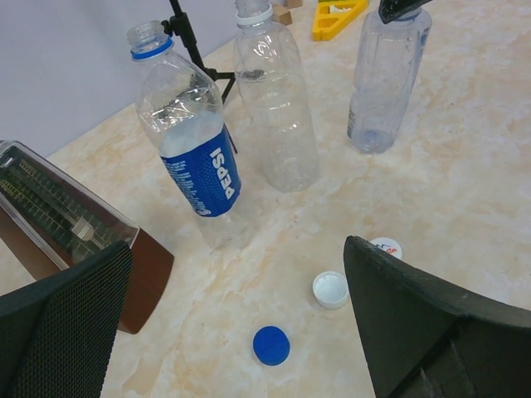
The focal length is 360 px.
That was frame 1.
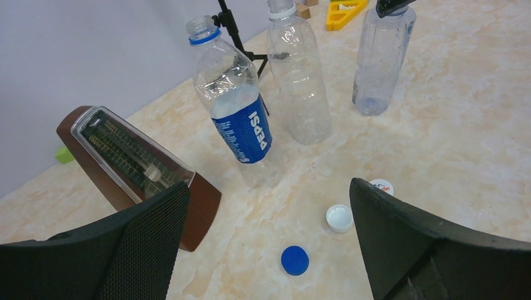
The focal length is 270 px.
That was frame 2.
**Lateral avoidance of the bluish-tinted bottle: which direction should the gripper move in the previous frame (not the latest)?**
left

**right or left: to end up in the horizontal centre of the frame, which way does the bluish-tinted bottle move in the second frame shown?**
left

